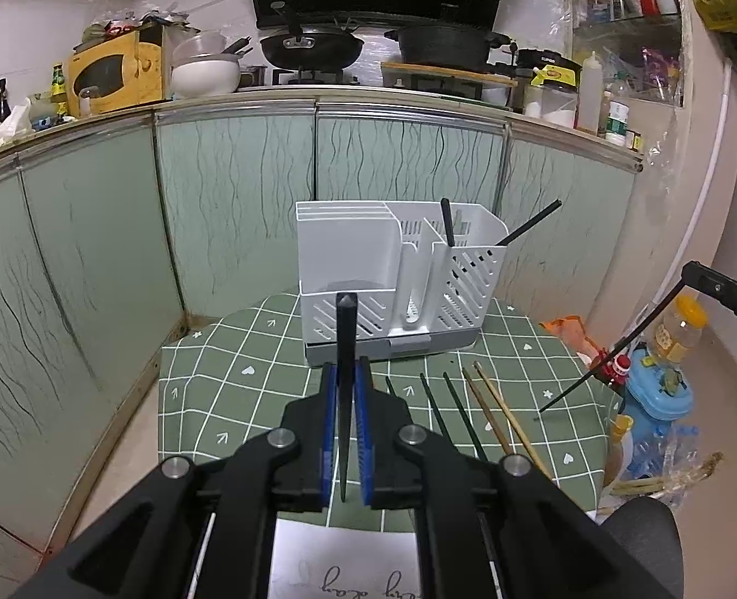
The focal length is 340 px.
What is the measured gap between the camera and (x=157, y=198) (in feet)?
2.56

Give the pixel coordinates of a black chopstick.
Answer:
(345, 344)

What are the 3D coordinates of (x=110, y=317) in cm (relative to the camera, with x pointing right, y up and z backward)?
(-62.0, -4.9, -63.8)

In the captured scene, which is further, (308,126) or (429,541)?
(308,126)

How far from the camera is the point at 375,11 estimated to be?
89.9 cm

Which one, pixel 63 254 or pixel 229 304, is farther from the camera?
pixel 229 304

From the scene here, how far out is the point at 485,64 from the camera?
788mm

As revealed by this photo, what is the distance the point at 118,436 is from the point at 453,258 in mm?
919

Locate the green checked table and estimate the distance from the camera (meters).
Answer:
(243, 382), 0.372 meters

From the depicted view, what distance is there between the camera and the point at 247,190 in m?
0.78

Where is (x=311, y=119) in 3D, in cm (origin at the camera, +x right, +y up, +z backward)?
(-12.5, 41.1, -68.4)

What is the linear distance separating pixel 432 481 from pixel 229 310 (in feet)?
3.43

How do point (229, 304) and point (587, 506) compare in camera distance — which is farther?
point (229, 304)

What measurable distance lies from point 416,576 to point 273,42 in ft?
3.73

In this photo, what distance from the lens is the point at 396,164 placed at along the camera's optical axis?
29.10 inches

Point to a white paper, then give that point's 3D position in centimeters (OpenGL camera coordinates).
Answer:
[342, 579], at (-1.6, -22.9, -20.4)

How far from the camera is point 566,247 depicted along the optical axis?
80.9 centimetres

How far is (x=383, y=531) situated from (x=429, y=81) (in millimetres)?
1109

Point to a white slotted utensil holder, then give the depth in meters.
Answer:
(399, 278), 0.367 meters

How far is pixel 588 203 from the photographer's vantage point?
0.74m

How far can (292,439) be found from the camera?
0.252 ft
